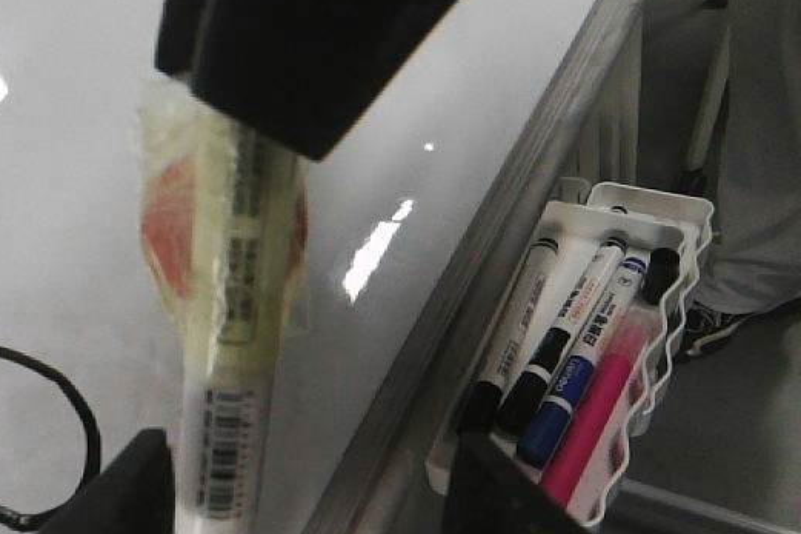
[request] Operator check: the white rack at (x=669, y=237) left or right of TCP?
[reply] right
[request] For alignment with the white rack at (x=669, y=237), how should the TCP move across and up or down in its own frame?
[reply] 215 mm to the right, then 67 mm down
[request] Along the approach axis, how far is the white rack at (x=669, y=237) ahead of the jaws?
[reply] about 325 mm
